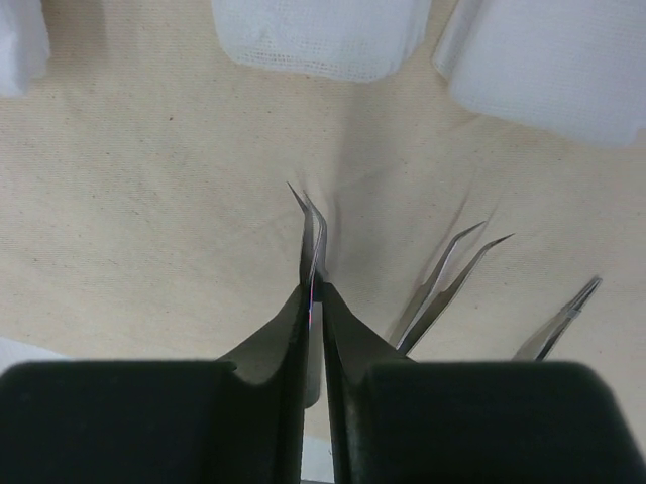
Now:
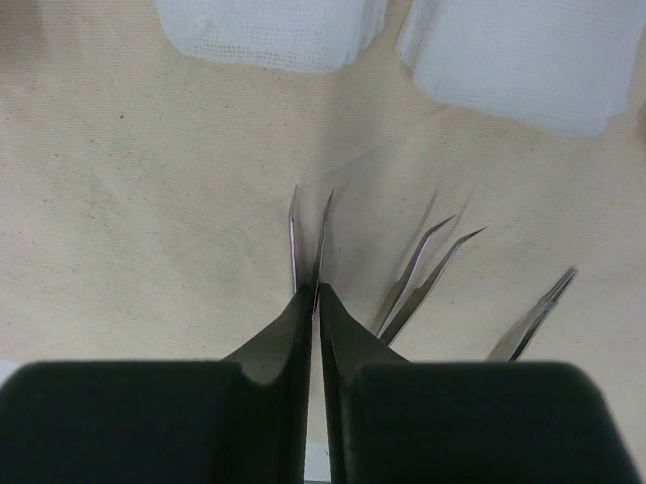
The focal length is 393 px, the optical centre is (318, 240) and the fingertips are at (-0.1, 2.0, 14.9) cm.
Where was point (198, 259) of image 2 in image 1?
[233, 256]
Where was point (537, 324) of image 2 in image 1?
[559, 331]
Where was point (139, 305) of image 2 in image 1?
[173, 298]
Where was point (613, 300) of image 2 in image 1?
[636, 311]
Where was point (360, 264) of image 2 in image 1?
[388, 267]
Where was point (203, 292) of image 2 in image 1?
[236, 288]
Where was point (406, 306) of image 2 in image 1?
[431, 308]
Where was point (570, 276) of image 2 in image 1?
[594, 285]
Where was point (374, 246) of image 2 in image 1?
[403, 250]
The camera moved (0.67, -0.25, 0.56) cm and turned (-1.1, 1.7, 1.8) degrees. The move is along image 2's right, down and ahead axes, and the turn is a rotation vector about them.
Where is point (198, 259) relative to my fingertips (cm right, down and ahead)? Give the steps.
Same point in image 1: (233, 256)
Lens distortion: small
With the camera's turn undone = (233, 256) rotated by (1.1, -1.7, -1.8) degrees = (221, 251)
Disparity in x = 221 - 198 = 23 px
Pixels from centre = 221 - 318 = -97 px
Depth = (focal length × move right - pixels from centre × move ahead) / disparity = (393 × 0.67 - (-97) × 0.56) / 23 = (263.31 - (-54.32)) / 23 = 317.63 / 23 = 13.8 cm
Right of the camera = (x - centre x) × depth / focal length = (198 - 318) × 13.8 / 393 = -4.2 cm
Down from the camera = (y - centre y) × depth / focal length = (259 - 240) × 13.8 / 393 = 0.7 cm
Offset = (right, down, depth) - fingertips = (-4.2, 0.7, 13.8) - (-0.1, 2.0, 14.9) = (-4.1, -1.3, -1.1) cm
Between the fingers? maybe
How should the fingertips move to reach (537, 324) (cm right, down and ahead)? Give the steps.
Same point in image 1: (559, 331)
Lens distortion: small, but the parallax is too slight for a reliable depth
Estimated depth ≈ 16.1 cm
Right of the camera = (x - centre x) × depth / focal length = (537 - 318) × 16.1 / 393 = 9.0 cm
Down from the camera = (y - centre y) × depth / focal length = (324 - 240) × 16.1 / 393 = 3.4 cm
Offset = (right, down, depth) - fingertips = (9.0, 3.4, 16.1) - (-0.1, 2.0, 14.9) = (9.1, 1.4, 1.2) cm
Between the fingers? no
